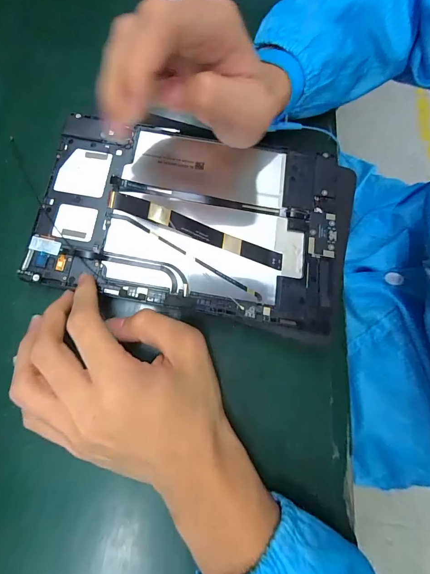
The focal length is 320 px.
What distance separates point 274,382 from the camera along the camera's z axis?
27.8cm

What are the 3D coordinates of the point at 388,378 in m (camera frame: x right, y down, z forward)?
(0.199, 0.094, 0.434)

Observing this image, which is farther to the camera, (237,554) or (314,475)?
(314,475)

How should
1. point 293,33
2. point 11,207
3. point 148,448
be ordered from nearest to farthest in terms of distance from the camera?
point 148,448
point 293,33
point 11,207

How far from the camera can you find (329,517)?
0.883ft

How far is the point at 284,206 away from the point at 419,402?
0.29 metres

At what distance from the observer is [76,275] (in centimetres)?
24.3

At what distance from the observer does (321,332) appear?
0.27 metres

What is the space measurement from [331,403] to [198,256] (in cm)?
15.0

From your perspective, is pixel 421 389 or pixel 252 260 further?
pixel 421 389

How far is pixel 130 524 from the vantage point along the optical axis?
26.2 centimetres

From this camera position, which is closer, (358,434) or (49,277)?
(49,277)

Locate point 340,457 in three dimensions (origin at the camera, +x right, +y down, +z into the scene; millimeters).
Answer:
(88, 115, 278)

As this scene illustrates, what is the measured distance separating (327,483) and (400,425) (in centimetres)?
19.6

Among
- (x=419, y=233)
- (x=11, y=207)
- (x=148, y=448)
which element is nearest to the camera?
(x=148, y=448)

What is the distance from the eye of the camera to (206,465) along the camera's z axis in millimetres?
215

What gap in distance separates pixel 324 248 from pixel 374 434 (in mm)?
272

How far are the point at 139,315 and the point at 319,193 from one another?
17.6 cm

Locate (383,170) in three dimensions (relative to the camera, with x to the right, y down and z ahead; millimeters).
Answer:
(632, -462, 1222)

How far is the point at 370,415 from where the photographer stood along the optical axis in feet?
1.43

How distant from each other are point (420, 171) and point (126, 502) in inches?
53.91

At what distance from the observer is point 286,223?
27.0cm

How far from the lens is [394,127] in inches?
43.94
